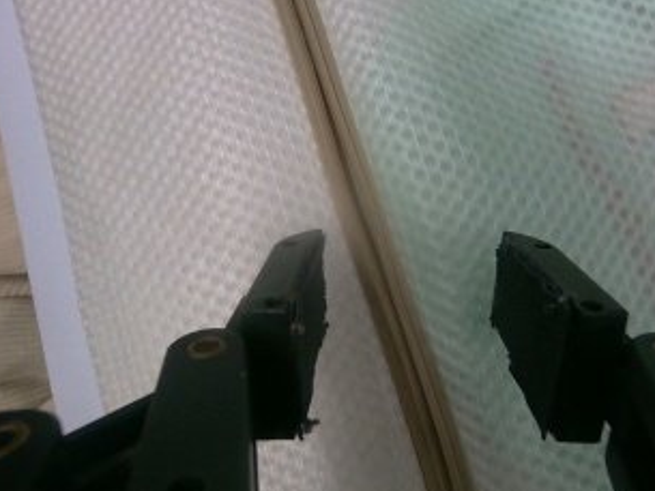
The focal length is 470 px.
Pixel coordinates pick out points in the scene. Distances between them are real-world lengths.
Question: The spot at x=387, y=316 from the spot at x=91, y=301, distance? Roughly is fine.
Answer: 0.09 m

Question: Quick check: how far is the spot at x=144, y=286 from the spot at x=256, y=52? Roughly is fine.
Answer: 0.08 m

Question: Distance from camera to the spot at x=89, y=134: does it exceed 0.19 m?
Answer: no

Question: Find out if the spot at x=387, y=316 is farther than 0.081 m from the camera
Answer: yes

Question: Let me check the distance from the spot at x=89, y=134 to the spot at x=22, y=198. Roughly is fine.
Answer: 0.03 m

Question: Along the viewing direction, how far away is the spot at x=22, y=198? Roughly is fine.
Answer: 0.14 m

